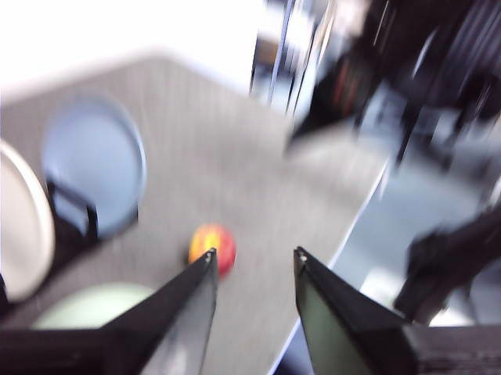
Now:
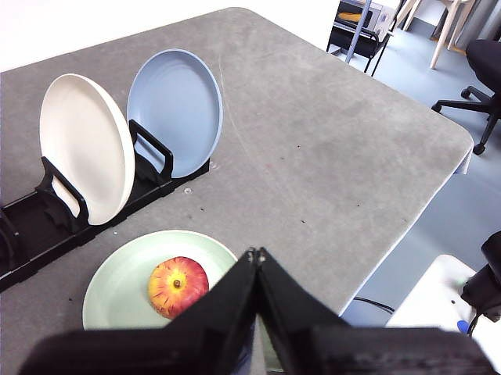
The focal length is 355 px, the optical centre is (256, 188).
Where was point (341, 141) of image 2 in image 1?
[267, 179]
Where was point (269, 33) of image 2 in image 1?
[191, 82]
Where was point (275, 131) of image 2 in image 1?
[203, 175]
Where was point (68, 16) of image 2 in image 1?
out of view
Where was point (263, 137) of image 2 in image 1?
[192, 182]
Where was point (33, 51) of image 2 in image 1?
out of view
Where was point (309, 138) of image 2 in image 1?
[237, 179]
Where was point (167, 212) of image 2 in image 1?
[93, 271]
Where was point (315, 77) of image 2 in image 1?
[238, 121]
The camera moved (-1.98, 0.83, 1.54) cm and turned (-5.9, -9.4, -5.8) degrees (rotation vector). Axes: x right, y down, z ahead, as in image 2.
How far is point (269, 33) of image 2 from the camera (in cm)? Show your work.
Same point in image 1: (191, 82)
Lens distortion: small
With the camera's turn undone = (191, 82) rotated by (5.9, 9.4, 5.8) degrees = (262, 39)
Shift in x = 262 - 269 = -7 px, too small to triangulate
Depth: about 98.2 cm
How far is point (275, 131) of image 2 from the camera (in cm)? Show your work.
Same point in image 1: (203, 175)
Lens distortion: small
With the camera's turn undone = (203, 175) rotated by (5.9, 9.4, 5.8) degrees = (265, 136)
Shift in x = 265 - 275 = -10 px
Pixels from centre = 265 - 256 = 9 px
Depth = (focal length * move right - pixels from centre * move ahead) / shift = (355 * (-1.98) - 9 * 1.54) / (-10) = (-702.9 - 13.86) / (-10) = -716.76 / (-10) = 71.7 cm
